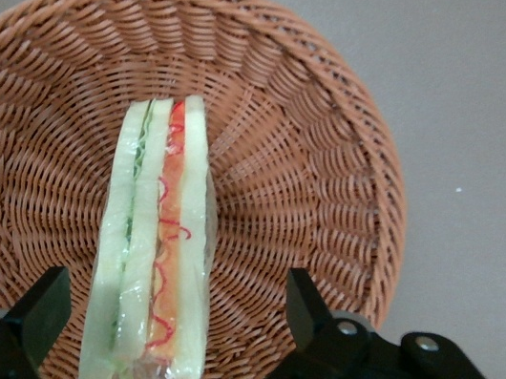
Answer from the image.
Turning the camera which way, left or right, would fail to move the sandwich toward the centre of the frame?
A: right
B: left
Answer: A
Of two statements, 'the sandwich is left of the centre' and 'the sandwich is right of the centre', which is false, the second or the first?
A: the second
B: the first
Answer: A
